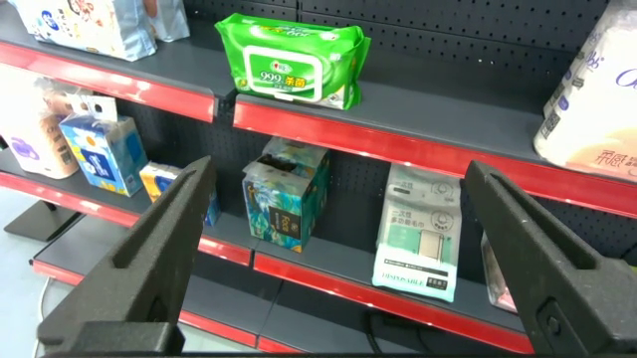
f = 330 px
**Question:** camera to the spot at (285, 202) distance pls
Tell me briefly.
**Answer:** 64 cm from the camera.

**Question:** From this vantage point, how far off is the spot at (64, 23)? Tell me briefly.
**Answer:** 53 cm from the camera.

**Question:** Straight-line distance, the spot at (467, 64) to the spot at (460, 101)? Tell me briefly.
**Answer:** Best guess: 15 cm.

